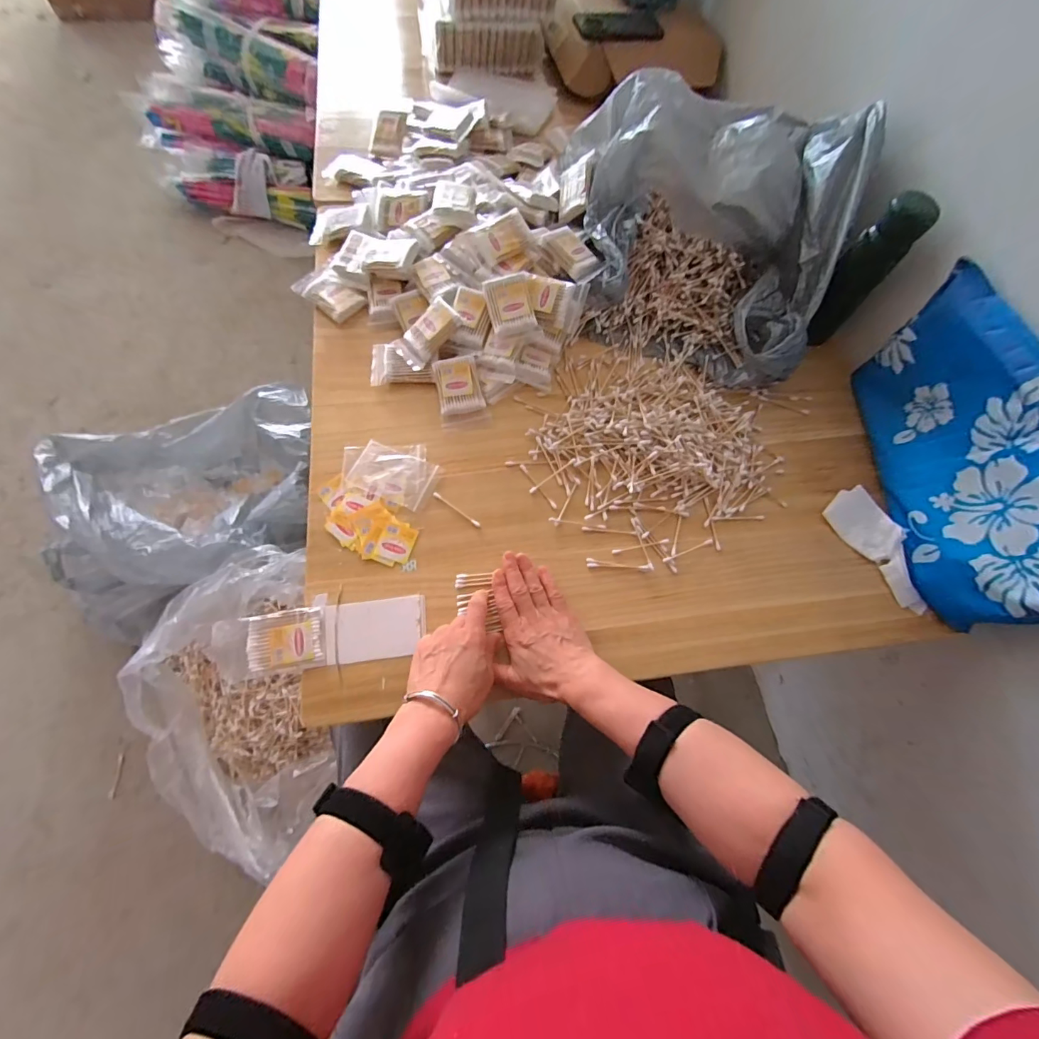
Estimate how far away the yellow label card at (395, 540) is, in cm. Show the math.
Edge pixels: (403, 521), (387, 566)
Physical size ≈ 5.3 cm
Size in the image = √((403 − 387)² + (566 − 521)²) = 48 px
Focal length ≈ 450 px
Distance = focal length × physical size ÷ size in the image = 450 × 5.3 ÷ 48 = 49.7 cm
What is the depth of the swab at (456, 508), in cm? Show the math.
Edge pixels: (433, 492), (481, 528)
Physical size ≈ 6.9 cm
Size in the image = √((481 − 433)² + (528 − 492)²) = 60 px
Distance = focal length × physical size ÷ size in the image = 450 × 6.9 ÷ 60 = 51.8 cm
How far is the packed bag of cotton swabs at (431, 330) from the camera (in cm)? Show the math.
Edge pixels: (453, 309), (405, 363)
Physical size ≈ 9.1 cm
Size in the image = √((453 − 405)² + (363 − 309)²) = 72 px
Distance = focal length × physical size ÷ size in the image = 450 × 9.1 ÷ 72 = 56.9 cm
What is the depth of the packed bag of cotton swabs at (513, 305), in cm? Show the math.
Edge pixels: (505, 275), (519, 336)
Physical size ≈ 7.8 cm
Size in the image = √((519 − 505)² + (336 − 275)²) = 63 px
Distance = focal length × physical size ÷ size in the image = 450 × 7.8 ÷ 63 = 55.7 cm
